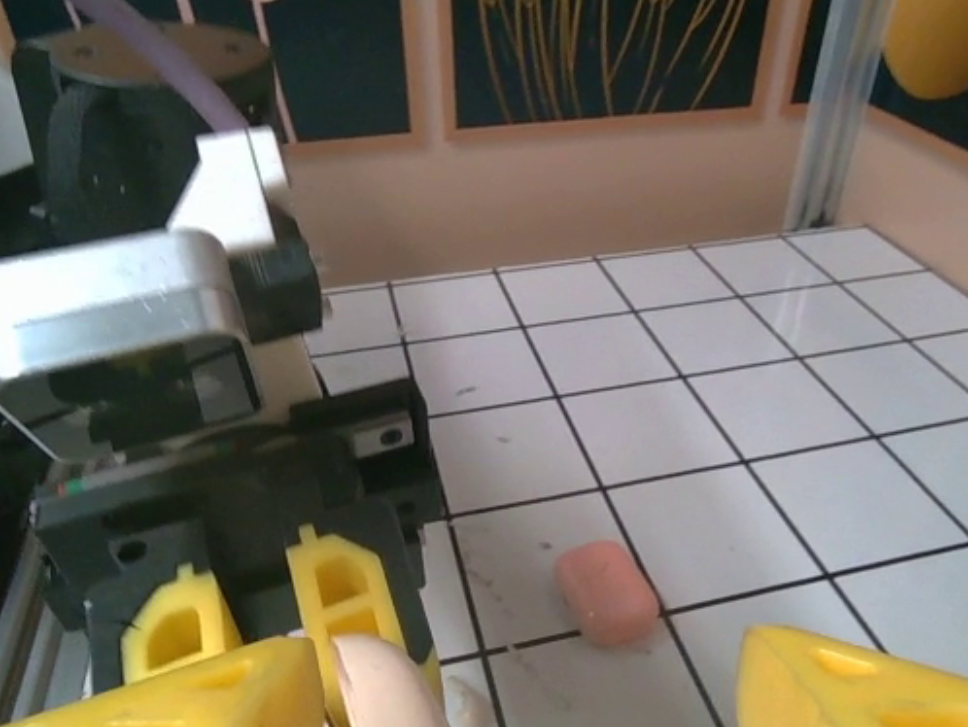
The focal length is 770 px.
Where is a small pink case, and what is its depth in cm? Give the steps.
Pixel: (611, 599)
Endpoints: (585, 545), (631, 641)
Size in pixels = √((631 - 585)² + (641 - 545)²) = 106 px
True size ≈ 5.7 cm
Distance = focal length · true size / size in pixels = 770 · 5.7 / 106 = 41.4 cm
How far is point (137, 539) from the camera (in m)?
0.169
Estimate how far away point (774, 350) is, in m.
0.618
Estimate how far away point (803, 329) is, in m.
0.642
